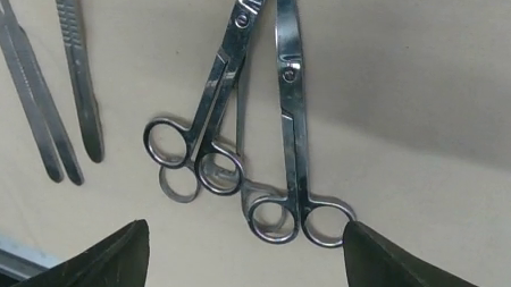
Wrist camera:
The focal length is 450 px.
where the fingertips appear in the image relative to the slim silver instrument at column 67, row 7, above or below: below
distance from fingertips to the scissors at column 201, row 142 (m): 0.08
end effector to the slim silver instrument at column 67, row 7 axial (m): 0.10
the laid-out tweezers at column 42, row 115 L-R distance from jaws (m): 0.11 to the left
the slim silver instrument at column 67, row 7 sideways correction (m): 0.08 to the left
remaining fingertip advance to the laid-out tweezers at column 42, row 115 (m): 0.10
